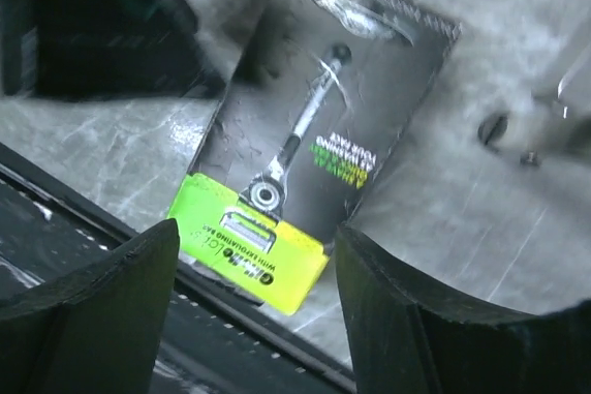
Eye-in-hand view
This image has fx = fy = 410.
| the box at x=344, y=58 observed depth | 21 centimeters. |
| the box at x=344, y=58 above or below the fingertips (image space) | Above. |
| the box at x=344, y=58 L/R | Right. |
